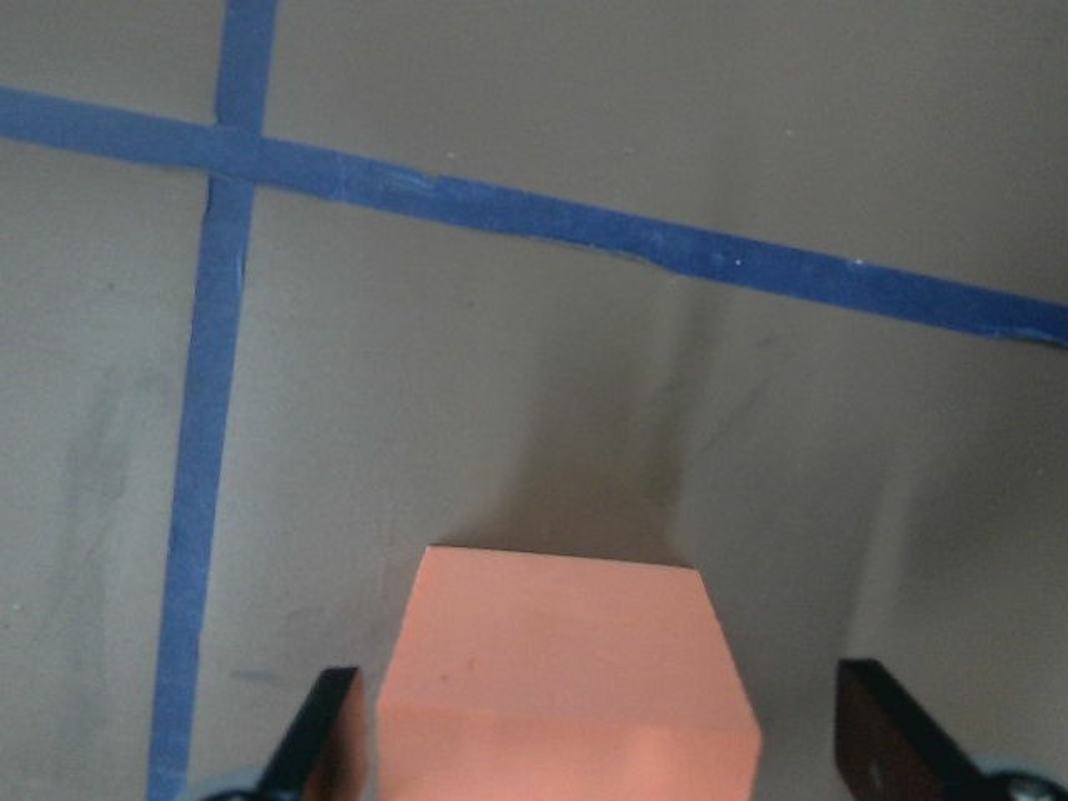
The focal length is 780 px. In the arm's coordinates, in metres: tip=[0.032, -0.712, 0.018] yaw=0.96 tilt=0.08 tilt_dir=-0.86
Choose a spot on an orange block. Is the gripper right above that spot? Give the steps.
Orange block: pixel (551, 676)
Going straight down, the gripper lands at: (590, 637)
Error right in the picture ≈ -0.008 m
Error up in the picture ≈ 0.019 m (measured in the arm's xy plane; from this camera angle, the point appears below the landing spot)
Picture right, in the arm's axes = (cos(yaw), sin(yaw)) = (cos(0.96), sin(0.96)) = (0.574, 0.819)
Picture up, in the arm's axes = (-sin(yaw), cos(yaw)) = (-0.819, 0.574)
Move = error right × picture right + error up × picture up = -0.008 × (0.574, 0.819) + 0.019 × (-0.819, 0.574) = (-0.020, 0.004) m
Goal = tip + move = (0.032, -0.712) + (-0.020, 0.004) = (0.012, -0.708) m
Length of the move = √((-0.020)² + 0.004²) = 0.02040 m
Lined up (within 0.02 m)? 0.02040 ≥ 0.02, so no
